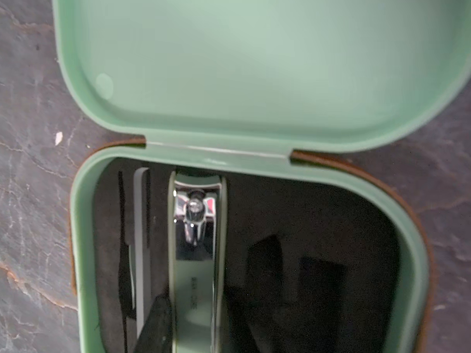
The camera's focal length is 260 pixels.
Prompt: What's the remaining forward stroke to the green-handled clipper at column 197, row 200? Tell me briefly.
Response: Roughly 0.005 m.

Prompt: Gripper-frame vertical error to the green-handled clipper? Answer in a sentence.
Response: Shift 0.043 m up to line up.

